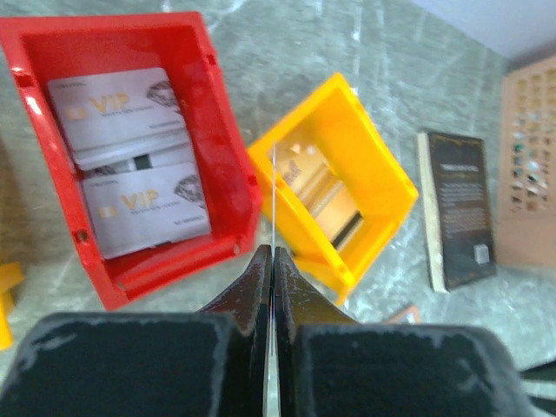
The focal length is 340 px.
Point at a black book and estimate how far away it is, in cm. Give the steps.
Position in the image: (458, 225)
Edges: (449, 134), (464, 284)
Apparent span = sqrt((464 - 449)^2 + (284 - 134)^2) = 151 px
Physical span ≈ 20.4 cm
Depth = focal length * physical span / apparent span = 340 * 20.4 / 151 = 45.9 cm
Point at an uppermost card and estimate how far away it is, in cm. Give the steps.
Position in the image: (115, 108)
Edges: (59, 117), (173, 92)
Apparent span = sqrt((173 - 59)^2 + (117 - 92)^2) = 117 px
Physical span ≈ 8.6 cm
Depth = focal length * physical span / apparent span = 340 * 8.6 / 117 = 25.0 cm
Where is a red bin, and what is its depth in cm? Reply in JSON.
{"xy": [45, 48], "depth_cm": 20.1}
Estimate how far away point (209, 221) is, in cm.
29.8
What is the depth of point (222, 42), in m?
0.326
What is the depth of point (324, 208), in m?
0.352
